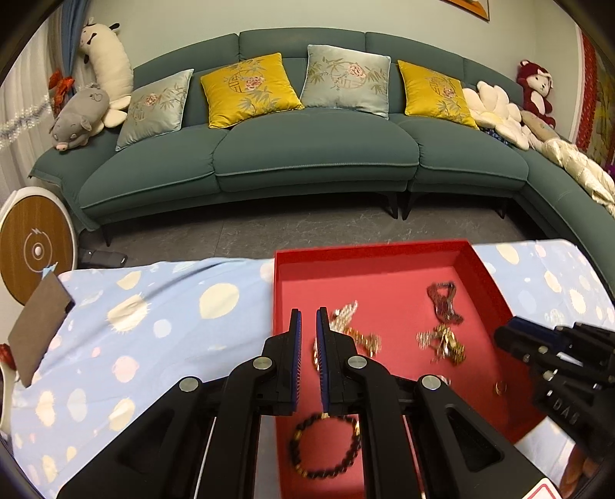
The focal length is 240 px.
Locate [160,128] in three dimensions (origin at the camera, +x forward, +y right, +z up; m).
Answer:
(0.821, -0.684, 0.601)

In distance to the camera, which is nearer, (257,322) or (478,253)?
(257,322)

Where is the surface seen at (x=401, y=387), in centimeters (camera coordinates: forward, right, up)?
(6.9, 3.2, -4.5)

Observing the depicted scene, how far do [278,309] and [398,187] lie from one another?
0.794 m

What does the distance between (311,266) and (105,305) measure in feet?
0.947

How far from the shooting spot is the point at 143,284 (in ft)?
0.864

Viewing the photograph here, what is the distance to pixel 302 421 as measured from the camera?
0.551 feet

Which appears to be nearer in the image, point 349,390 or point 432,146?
point 349,390

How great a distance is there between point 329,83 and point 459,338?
1095 millimetres

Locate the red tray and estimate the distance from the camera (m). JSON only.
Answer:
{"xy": [369, 251], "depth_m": 0.254}

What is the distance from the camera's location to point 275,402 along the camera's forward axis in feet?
0.210

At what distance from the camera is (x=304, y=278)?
0.900 ft

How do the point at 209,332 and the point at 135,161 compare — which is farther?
the point at 135,161

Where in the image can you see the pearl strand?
[344, 313]

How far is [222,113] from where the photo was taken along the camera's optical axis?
83.4cm

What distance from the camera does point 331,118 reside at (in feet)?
2.644

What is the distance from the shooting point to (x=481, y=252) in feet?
0.991

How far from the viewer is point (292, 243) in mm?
897

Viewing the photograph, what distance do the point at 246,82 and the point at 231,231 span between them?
2.253ft
